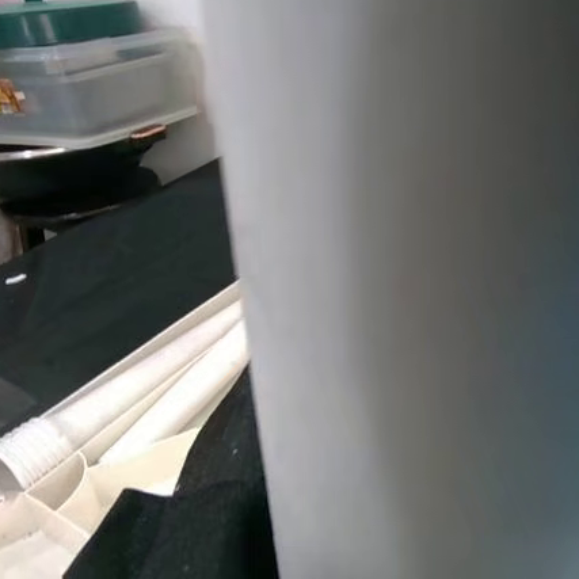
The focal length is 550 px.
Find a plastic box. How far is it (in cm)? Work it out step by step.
Location: (103, 84)
Edge pixels: (66, 45), (76, 136)
Span in the image = √((76 − 66)² + (136 − 45)²) = 92 px
Physical span ≈ 10.1 cm
Depth = focal length × physical span ÷ span in the image = 550 × 10.1 ÷ 92 = 60.4 cm
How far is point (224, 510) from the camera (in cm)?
6.4
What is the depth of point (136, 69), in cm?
70.5
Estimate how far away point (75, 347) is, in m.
0.511
